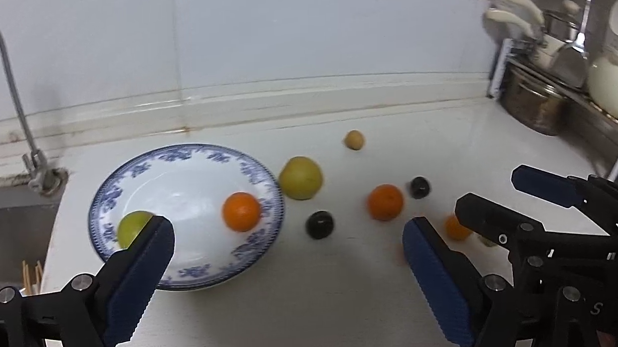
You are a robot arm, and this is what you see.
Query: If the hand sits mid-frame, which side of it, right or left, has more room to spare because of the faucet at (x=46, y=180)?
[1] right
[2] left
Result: 1
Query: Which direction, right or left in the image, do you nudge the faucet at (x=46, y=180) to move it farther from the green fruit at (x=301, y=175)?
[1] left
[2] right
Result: 1
